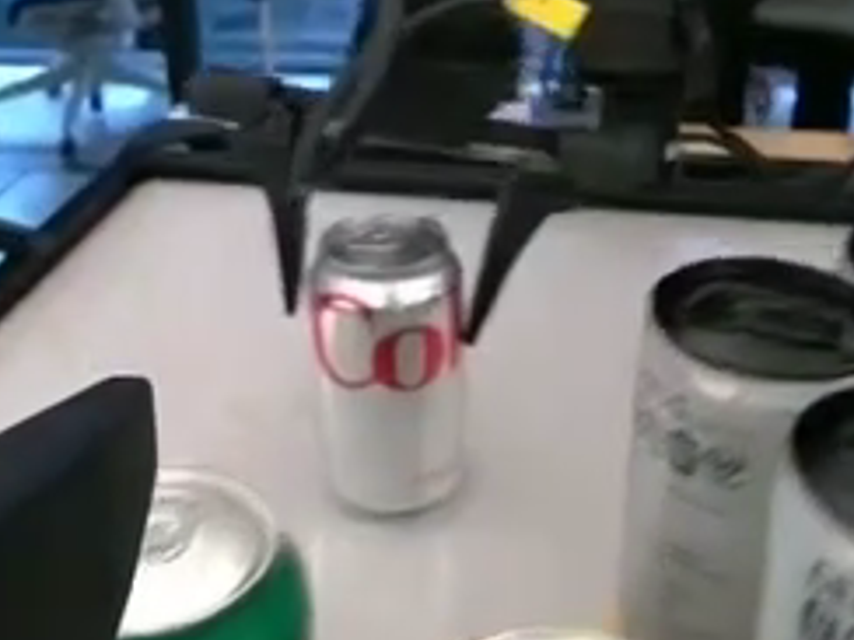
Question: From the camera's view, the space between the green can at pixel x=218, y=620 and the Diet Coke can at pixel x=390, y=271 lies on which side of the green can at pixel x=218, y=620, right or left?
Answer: Right

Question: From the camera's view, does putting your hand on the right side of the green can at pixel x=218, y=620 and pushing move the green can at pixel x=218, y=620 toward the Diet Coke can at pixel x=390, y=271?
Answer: No

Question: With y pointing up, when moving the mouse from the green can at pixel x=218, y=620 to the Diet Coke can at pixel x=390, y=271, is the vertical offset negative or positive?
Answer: Positive

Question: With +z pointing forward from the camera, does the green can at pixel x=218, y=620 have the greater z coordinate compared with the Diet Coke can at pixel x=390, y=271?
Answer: No

